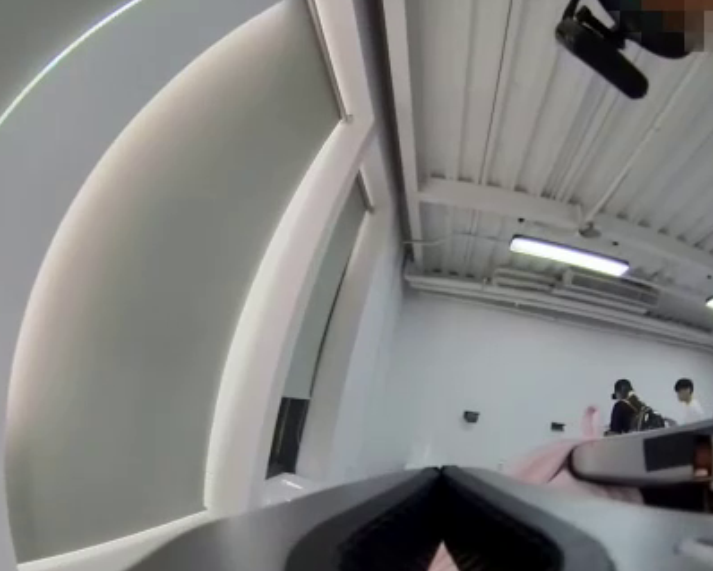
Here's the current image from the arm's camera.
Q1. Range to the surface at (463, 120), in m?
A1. Around 1.619 m

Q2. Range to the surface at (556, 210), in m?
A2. Around 1.754 m

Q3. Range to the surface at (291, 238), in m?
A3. Around 1.243 m

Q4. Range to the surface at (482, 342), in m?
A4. Around 2.910 m

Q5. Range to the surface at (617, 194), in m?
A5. Around 1.451 m

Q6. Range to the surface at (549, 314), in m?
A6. Around 2.778 m

